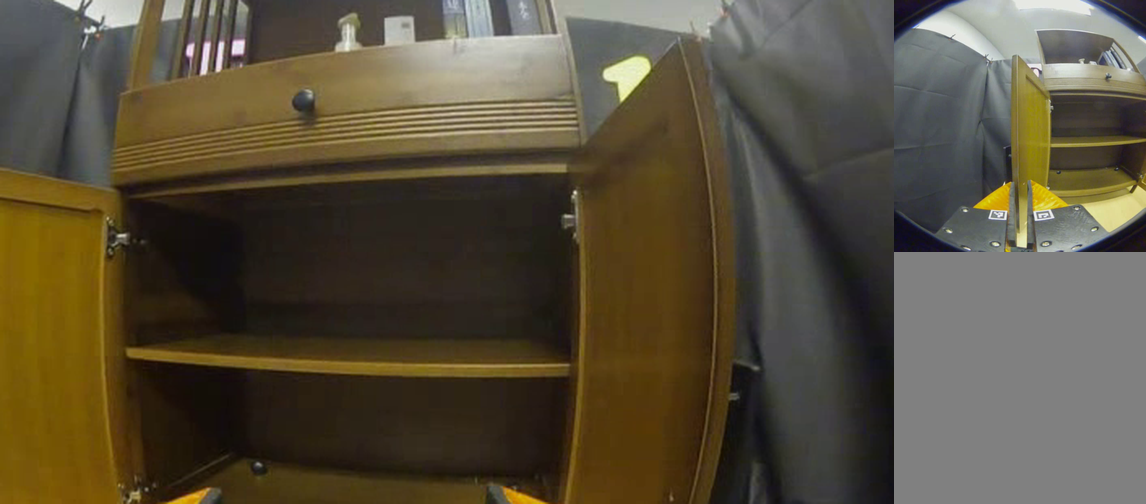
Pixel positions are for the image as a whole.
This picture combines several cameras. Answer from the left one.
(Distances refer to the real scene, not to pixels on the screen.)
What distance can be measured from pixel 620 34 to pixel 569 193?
1.117 metres

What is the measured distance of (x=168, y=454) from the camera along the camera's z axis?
623 mm

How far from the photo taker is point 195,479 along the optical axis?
0.690 metres

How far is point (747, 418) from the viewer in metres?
0.240

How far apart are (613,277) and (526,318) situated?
1.487 ft

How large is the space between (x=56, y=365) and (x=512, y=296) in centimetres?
66.5

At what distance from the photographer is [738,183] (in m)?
1.172

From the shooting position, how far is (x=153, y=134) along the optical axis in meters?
0.539

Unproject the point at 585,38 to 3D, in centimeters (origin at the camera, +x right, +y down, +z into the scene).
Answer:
(41.8, -68.9, 135.2)

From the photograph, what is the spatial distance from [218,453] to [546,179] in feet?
2.395

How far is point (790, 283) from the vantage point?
3.092ft

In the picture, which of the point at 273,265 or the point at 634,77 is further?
the point at 634,77

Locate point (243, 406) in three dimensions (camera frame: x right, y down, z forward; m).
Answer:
(-0.373, 0.328, 0.882)

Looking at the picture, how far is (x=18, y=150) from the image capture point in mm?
889

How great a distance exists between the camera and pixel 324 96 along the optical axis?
1.735 ft

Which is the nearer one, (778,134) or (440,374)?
(440,374)

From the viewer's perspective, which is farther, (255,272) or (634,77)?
(634,77)

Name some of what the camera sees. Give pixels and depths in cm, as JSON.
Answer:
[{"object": "dark knob", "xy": [303, 102], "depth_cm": 51.3}, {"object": "small bottle", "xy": [346, 30], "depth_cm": 78.3}]
